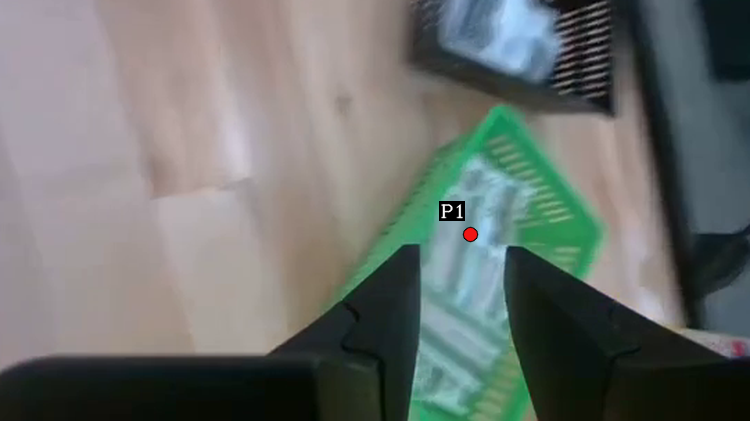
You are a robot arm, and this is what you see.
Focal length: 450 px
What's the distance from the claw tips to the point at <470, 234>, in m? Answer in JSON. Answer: {"result_m": 0.145}
